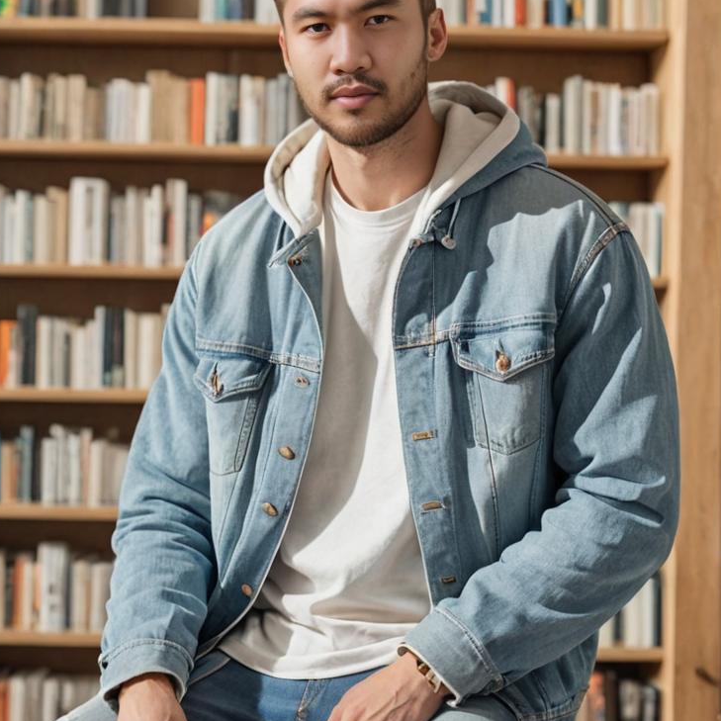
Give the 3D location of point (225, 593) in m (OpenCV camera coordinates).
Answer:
(-0.17, 0.30, 1.58)

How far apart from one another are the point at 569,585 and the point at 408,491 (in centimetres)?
22

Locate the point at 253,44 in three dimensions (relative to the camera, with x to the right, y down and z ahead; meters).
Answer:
(-0.29, -0.85, 3.30)

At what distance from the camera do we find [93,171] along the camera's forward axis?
3410 mm

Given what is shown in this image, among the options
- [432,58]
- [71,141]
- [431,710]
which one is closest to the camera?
[431,710]

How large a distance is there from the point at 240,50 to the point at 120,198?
536 mm

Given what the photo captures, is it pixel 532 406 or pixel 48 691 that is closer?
pixel 532 406

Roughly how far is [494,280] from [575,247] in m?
0.11

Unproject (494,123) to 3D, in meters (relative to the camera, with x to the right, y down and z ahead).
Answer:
(0.18, -0.32, 1.67)

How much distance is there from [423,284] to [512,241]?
0.40ft

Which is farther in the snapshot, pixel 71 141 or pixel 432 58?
pixel 71 141

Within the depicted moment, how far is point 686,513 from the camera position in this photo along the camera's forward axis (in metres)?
3.07

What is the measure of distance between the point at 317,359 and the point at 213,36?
1.88 meters

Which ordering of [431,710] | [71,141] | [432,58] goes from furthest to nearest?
[71,141] > [432,58] > [431,710]

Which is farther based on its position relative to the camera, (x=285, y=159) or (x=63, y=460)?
(x=63, y=460)

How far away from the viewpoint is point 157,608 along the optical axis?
4.86 feet

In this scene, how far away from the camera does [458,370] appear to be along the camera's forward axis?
4.95 ft

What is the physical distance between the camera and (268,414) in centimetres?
158

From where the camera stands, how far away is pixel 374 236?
1609 mm

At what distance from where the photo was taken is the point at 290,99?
3.20m

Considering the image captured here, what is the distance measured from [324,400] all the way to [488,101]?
1.56 ft

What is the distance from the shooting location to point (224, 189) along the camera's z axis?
3.39m

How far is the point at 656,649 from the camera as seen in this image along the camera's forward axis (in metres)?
3.15
